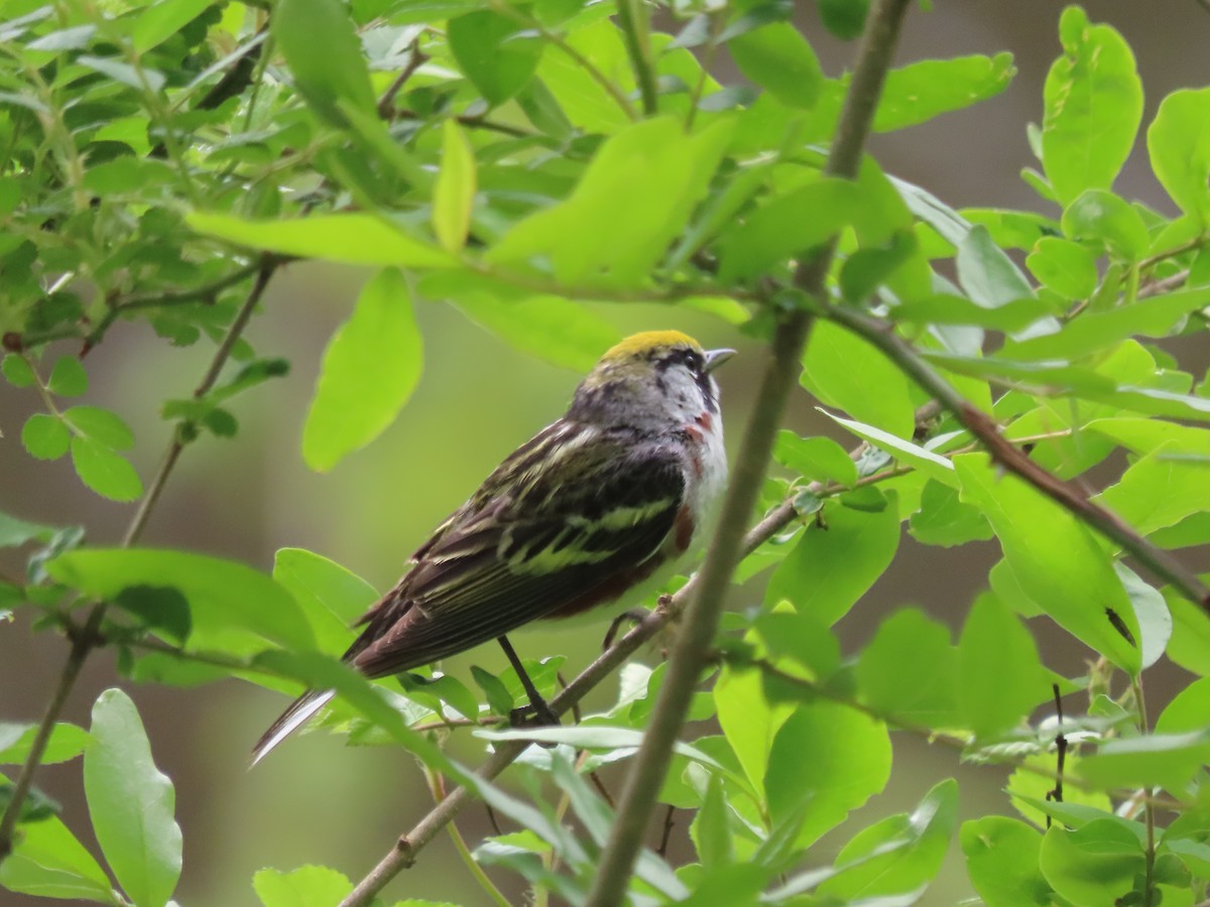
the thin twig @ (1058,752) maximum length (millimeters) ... 33
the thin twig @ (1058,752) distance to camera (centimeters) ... 46.3
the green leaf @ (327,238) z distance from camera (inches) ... 13.2
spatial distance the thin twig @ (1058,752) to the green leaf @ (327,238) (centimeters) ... 22.5
